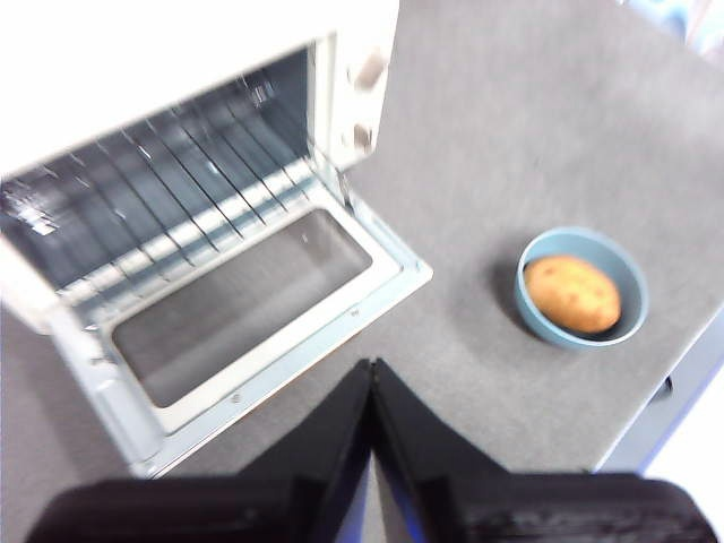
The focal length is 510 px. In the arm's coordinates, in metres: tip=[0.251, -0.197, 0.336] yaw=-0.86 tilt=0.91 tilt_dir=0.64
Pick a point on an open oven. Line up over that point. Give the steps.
Open oven: pixel (194, 204)
Going straight down, the gripper lands at: (335, 530)
Gap right in the picture: about -0.146 m
Gap up in the picture: about 0.275 m
Picture right, in the arm's axes = (cos(yaw), sin(yaw)) = (cos(-0.86), sin(-0.86)) = (0.652, -0.758)
Picture up, in the arm's axes = (-sin(yaw), cos(yaw)) = (0.758, 0.652)
Move = gap right * picture right + gap up * picture up = -0.146 * (0.652, -0.758) + 0.275 * (0.758, 0.652) = (0.113, 0.290) m
Goal = tip + move = (0.251, -0.197) + (0.113, 0.290) = (0.364, 0.093) m
Length of the move = sqrt(0.113^2 + 0.290^2) = 0.311 m
Already lined up (within 0.02 m)? 0.311 >= 0.02, so no
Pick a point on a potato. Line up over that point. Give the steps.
Potato: pixel (574, 292)
Going straight down, the gripper lands at: (335, 530)
Gap right in the picture: about 0.212 m
Gap up in the picture: about 0.192 m
Picture right, in the arm's axes = (cos(yaw), sin(yaw)) = (cos(-0.86), sin(-0.86)) = (0.652, -0.758)
Picture up, in the arm's axes = (-sin(yaw), cos(yaw)) = (0.758, 0.652)
Move = gap right * picture right + gap up * picture up = 0.212 * (0.652, -0.758) + 0.192 * (0.758, 0.652) = (0.284, -0.036) m
Goal = tip + move = (0.251, -0.197) + (0.284, -0.036) = (0.535, -0.233) m
Length of the move = sqrt(0.284^2 + (-0.036)^2) = 0.286 m
Already lined up (within 0.02 m)? 0.286 >= 0.02, so no
